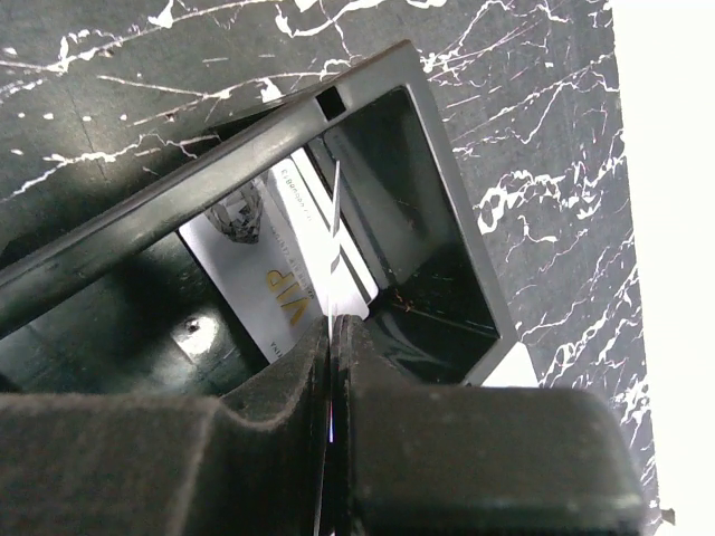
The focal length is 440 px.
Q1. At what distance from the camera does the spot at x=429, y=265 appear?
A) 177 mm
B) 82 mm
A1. A)

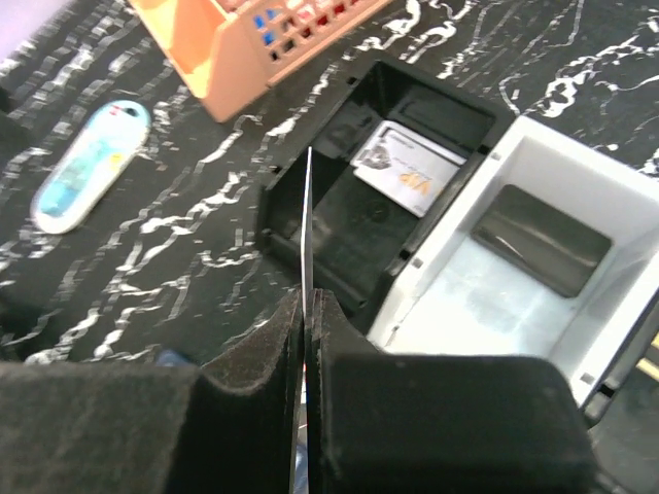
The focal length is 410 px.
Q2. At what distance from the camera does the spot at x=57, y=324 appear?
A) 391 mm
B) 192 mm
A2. A)

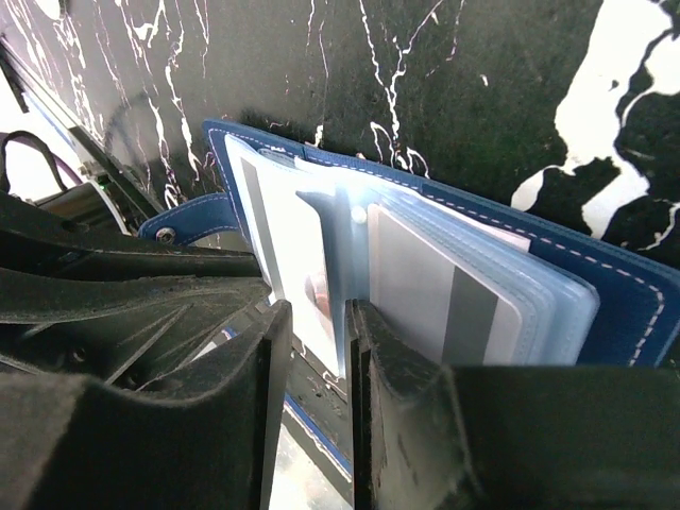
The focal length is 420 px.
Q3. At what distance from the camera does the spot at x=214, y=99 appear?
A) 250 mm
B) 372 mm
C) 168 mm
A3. C)

